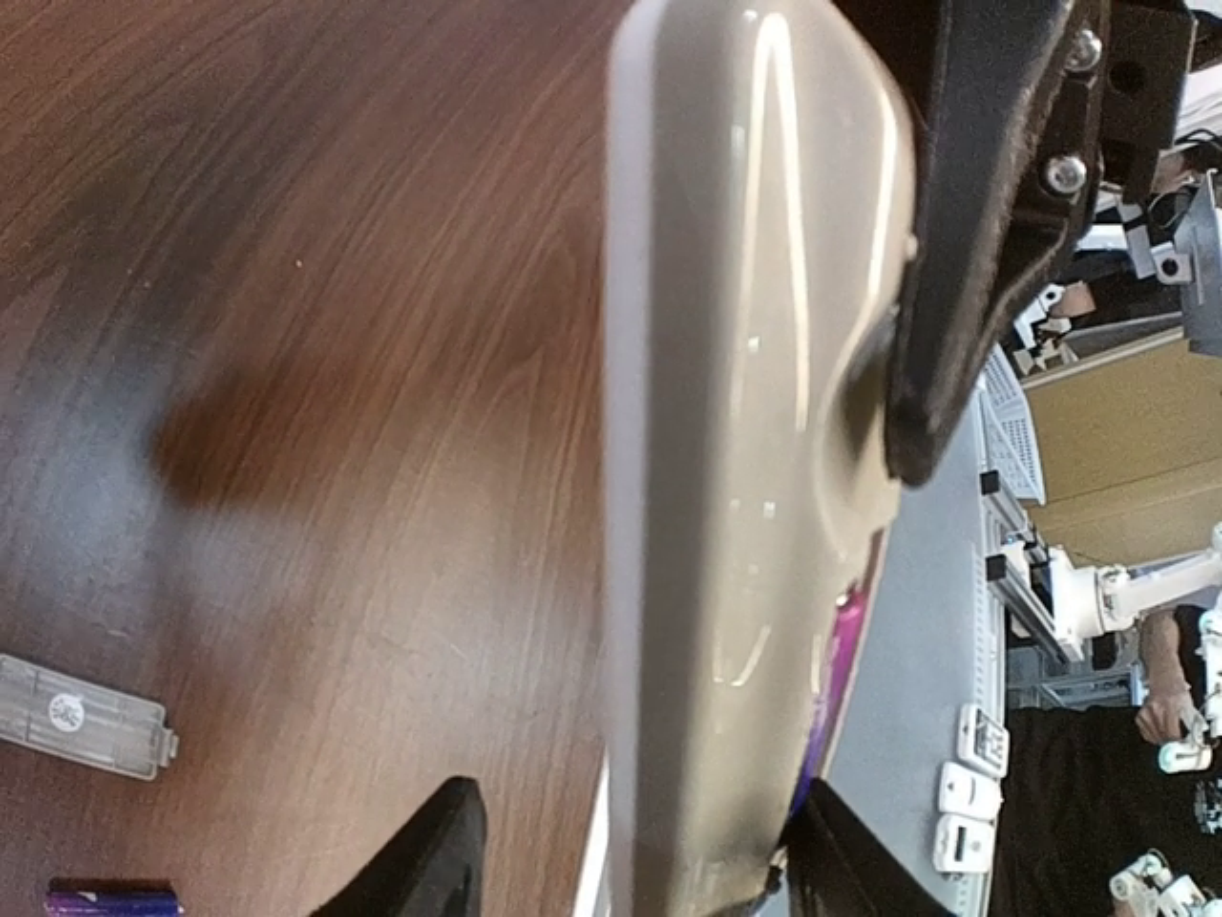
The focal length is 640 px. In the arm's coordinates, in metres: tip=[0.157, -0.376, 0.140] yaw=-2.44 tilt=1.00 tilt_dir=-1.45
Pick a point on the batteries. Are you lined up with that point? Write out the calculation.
Batteries: at (841, 640)
Spot straight below the gripper: (634, 811)
Offset right in the image ≈ -0.008 m, after correcting for the viewing angle (in raw pixels, the point is right of the landing spot)
Offset up in the image ≈ 0.023 m
Image right, in the arm's axes = (cos(yaw), sin(yaw)) = (cos(-2.44), sin(-2.44)) = (-0.764, -0.645)
Image up, in the arm's axes = (-sin(yaw), cos(yaw)) = (0.645, -0.764)
Move = offset right × image right + offset up × image up = -0.008 × (-0.764, -0.645) + 0.023 × (0.645, -0.764) = (0.021, -0.012) m
Goal = tip + move = (0.157, -0.376) + (0.021, -0.012) = (0.178, -0.388) m
Distance to move = √(0.021² + (-0.012)²) = 0.024 m
Lined up (within 0.02 m)? 0.024 ≥ 0.02, so no
